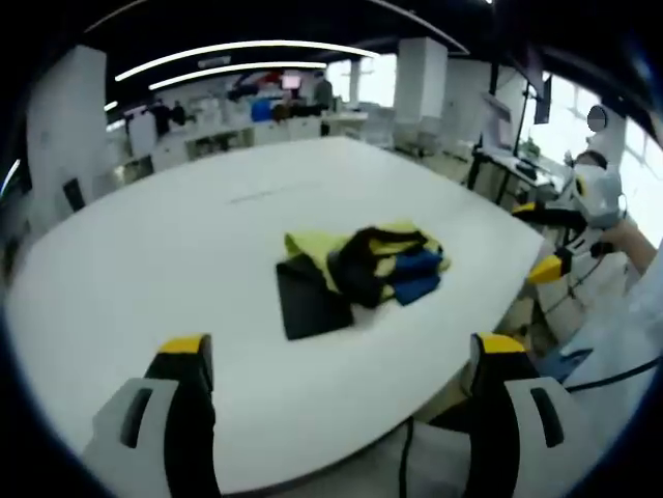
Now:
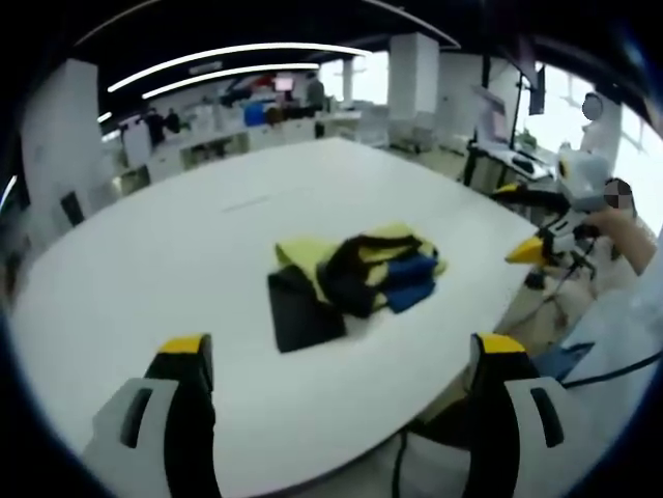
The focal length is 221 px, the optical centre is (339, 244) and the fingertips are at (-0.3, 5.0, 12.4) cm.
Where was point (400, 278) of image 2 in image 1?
[407, 272]
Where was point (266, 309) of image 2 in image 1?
[274, 297]
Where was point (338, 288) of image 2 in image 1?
[347, 278]
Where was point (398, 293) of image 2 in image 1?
[404, 285]
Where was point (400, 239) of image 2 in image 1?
[408, 234]
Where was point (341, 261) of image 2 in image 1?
[352, 252]
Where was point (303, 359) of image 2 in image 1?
[309, 348]
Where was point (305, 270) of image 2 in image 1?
[315, 259]
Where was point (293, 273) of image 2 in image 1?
[303, 262]
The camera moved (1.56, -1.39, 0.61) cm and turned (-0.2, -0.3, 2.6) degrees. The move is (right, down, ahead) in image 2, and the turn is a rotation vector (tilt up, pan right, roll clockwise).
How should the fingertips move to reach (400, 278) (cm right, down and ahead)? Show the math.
Same point in image 1: (407, 272)
Lens distortion: small
Without the rotation = (407, 272) rotated by (0.2, 0.3, -2.6) degrees = (409, 268)
Shift in y = 268 - 278 = -10 px
Pixels from centre = 268 - 244 = 24 px
Depth = (focal length × move down - pixels from centre × move ahead) / shift = (221 × (-1.39) - 24 × 0.61) / (-10) = (-307.19 - 14.64) / (-10) = -321.83 / (-10) = 32.2 cm
Right of the camera ≈ 9.2 cm
Down from the camera ≈ 5.2 cm
Offset = (right, down, depth) - fingertips = (9.2, 5.2, 32.2) - (-0.3, 5.0, 12.4) = (9.5, 0.2, 19.8) cm
Between the fingers? no
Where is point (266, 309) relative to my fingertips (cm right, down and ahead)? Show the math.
Same point in image 1: (274, 297)
Lens distortion: too large to triangulate
Depth by eye ≈ 29.2 cm
Right of the camera ≈ -10.4 cm
Down from the camera ≈ 9.3 cm
Offset = (right, down, depth) - fingertips = (-10.4, 9.3, 29.2) - (-0.3, 5.0, 12.4) = (-10.1, 4.3, 16.8) cm
Between the fingers? no
